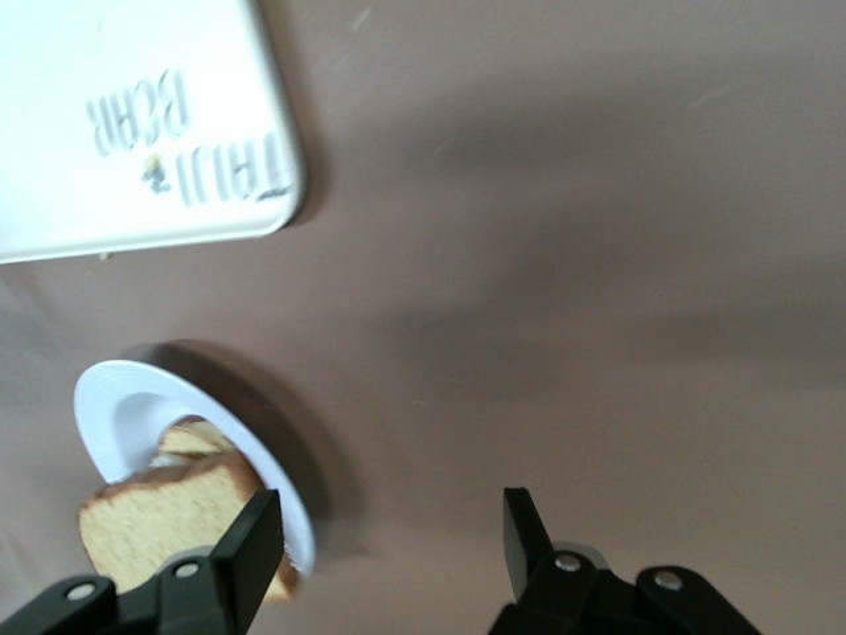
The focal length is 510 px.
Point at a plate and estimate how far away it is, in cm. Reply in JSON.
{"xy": [127, 400], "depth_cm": 37.2}
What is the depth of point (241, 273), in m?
0.301
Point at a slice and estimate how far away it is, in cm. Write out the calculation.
Pixel: (151, 516)
Opposite edges: (149, 470), (190, 548)
Size in pixels = √((190 − 149)² + (548 − 470)²) = 88 px
Actual size ≈ 6.4 cm
Distance = focal length × actual size ÷ size in pixels = 510 × 6.4 ÷ 88 = 37.1 cm
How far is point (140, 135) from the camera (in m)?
0.281
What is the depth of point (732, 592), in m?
0.265
